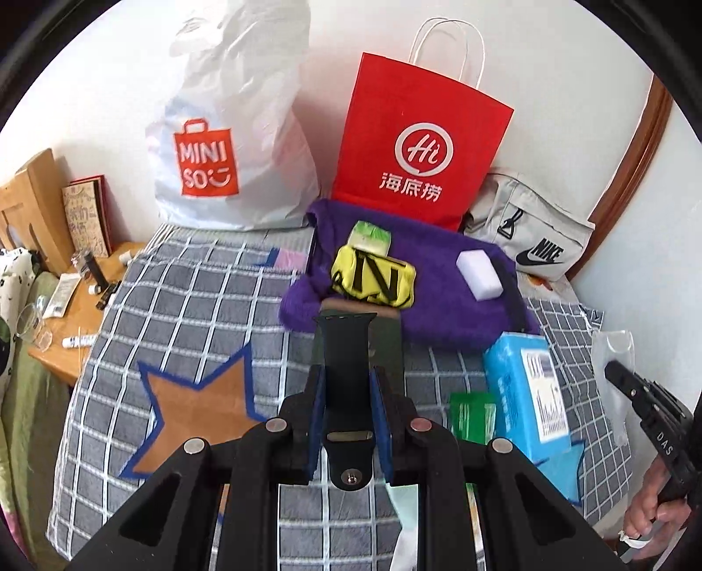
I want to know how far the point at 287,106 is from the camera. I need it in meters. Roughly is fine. 0.23m
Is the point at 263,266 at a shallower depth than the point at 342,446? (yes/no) no
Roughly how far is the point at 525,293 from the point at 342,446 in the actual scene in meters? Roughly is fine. 0.49m
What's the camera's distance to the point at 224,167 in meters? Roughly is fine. 0.26m
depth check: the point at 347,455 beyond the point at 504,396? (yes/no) no
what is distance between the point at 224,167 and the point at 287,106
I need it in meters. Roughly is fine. 0.10m
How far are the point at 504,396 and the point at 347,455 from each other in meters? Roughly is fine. 0.24m
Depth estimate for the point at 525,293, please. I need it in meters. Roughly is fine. 0.44m
